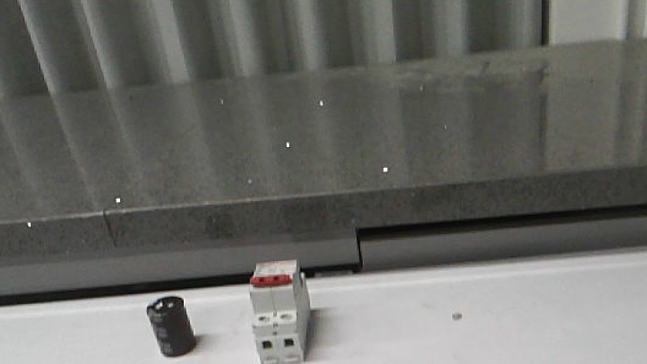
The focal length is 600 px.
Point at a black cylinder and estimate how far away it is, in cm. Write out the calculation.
Location: (166, 313)
Edge pixels: (162, 297), (180, 355)
Apparent size = sqrt((180 - 162)**2 + (355 - 297)**2) = 61 px
Real size ~ 5.1 cm
Depth = focal length * real size / apparent size = 600 * 5.1 / 61 = 50.2 cm
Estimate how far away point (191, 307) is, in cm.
58.5
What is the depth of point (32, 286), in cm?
62.4
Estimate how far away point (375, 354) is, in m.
0.49
